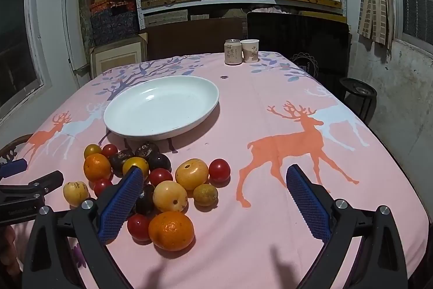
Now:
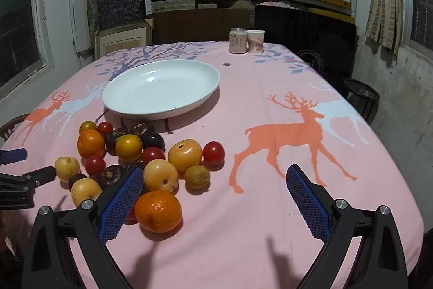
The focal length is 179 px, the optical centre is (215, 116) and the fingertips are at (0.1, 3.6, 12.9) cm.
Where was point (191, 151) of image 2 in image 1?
[197, 171]
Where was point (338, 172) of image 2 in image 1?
[340, 178]
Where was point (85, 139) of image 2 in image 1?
[91, 164]
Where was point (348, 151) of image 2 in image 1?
[349, 155]
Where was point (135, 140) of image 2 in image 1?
[141, 162]
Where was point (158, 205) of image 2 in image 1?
[171, 226]
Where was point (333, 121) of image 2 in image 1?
[332, 127]
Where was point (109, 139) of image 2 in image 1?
[114, 161]
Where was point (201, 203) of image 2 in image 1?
[211, 219]
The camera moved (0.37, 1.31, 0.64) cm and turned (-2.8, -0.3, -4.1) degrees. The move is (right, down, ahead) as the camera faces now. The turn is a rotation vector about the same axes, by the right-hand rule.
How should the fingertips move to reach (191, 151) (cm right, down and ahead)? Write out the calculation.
Same point in image 1: (197, 171)
Lens distortion: small
With the camera's turn undone = (197, 171) rotated by (2.8, 0.3, 4.1) degrees = (195, 160)
Disparity in y = 160 - 151 = 9 px, too small to triangulate
Estimated depth: about 20.6 cm
Right of the camera: about -2.9 cm
Down from the camera: about 4.1 cm
Offset = (right, down, depth) - fingertips = (-2.9, 4.1, 20.6) - (0.1, 3.6, 12.9) = (-3.0, 0.5, 7.7) cm
Between the fingers? no
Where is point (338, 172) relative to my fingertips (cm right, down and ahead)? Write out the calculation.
Same point in image 1: (340, 178)
Lens distortion: too large to triangulate
Estimated depth: about 19.4 cm
Right of the camera: about 16.8 cm
Down from the camera: about 7.7 cm
Offset = (right, down, depth) - fingertips = (16.8, 7.7, 19.4) - (0.1, 3.6, 12.9) = (16.7, 4.1, 6.5) cm
Between the fingers? no
